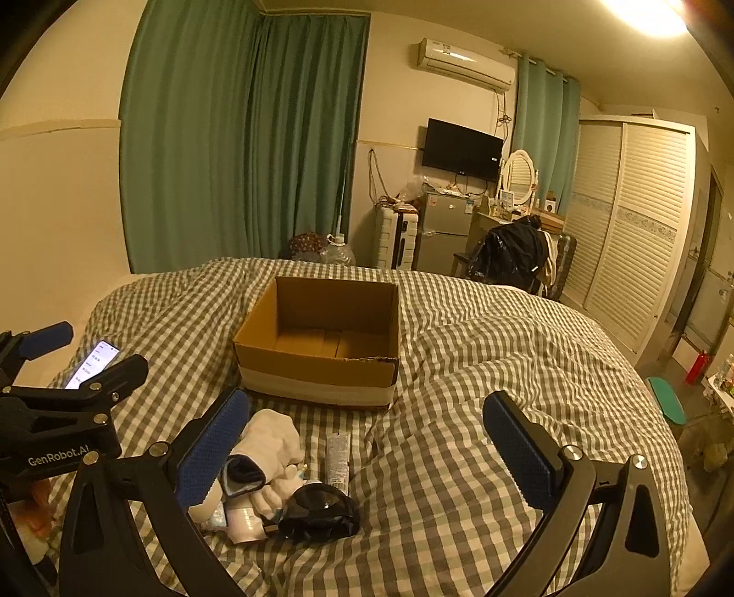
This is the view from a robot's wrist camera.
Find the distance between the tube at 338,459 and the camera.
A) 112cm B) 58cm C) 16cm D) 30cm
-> D)
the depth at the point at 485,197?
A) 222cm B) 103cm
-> A)
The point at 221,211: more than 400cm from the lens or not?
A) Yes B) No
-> B)
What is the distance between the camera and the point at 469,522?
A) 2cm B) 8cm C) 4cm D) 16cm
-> D)
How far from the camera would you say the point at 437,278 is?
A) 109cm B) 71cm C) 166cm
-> B)
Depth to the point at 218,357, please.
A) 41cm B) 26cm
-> A)
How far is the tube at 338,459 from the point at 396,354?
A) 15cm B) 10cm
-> A)
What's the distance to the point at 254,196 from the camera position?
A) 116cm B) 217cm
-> B)
